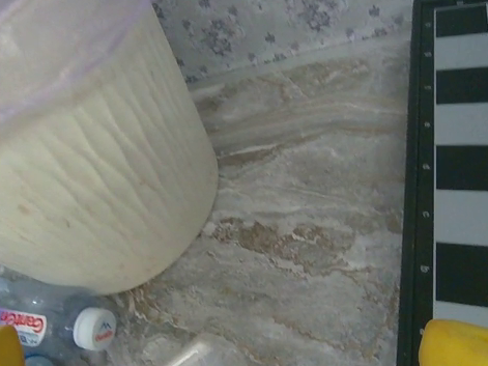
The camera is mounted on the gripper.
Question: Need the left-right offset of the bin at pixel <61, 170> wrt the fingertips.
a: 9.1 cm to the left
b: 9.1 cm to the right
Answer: a: 9.1 cm to the left

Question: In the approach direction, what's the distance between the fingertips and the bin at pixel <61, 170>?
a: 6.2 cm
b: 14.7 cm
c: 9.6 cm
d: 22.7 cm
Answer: b: 14.7 cm

